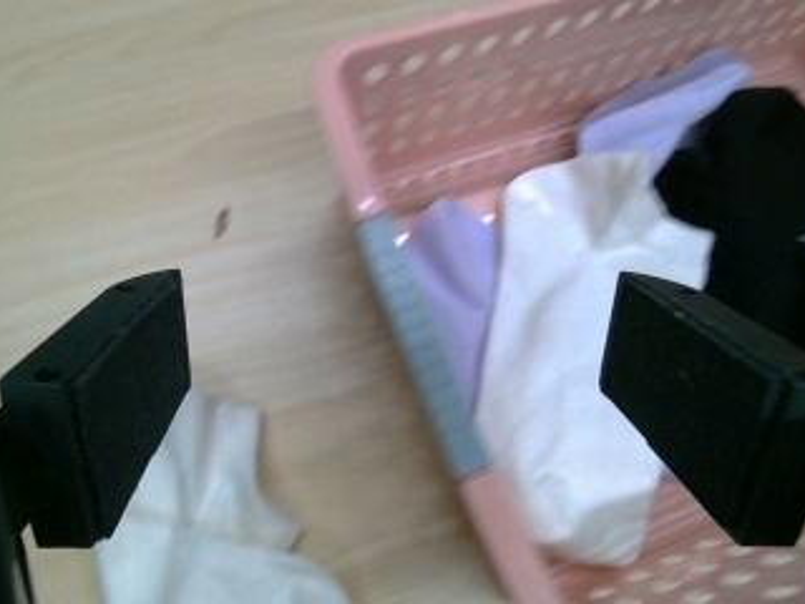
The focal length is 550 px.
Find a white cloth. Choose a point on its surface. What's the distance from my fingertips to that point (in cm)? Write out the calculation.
Where the fingertips would meet: at (411, 333), depth ≈ 11.2 cm
White cloth: at (589, 230), depth ≈ 24.1 cm
Ahead = object depth - fingertip depth = 24.1 - 11.2 = 12.9 cm
Right of the fingertips ≈ 9.2 cm
Down from the fingertips ≈ -3.8 cm
Total distance = √(ahead² + right² + down²) = √(12.9² + 9.2² + (-3.8)²) = 16.3 cm
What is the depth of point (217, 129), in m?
0.267
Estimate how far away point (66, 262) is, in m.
0.241
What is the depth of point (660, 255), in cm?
23.3
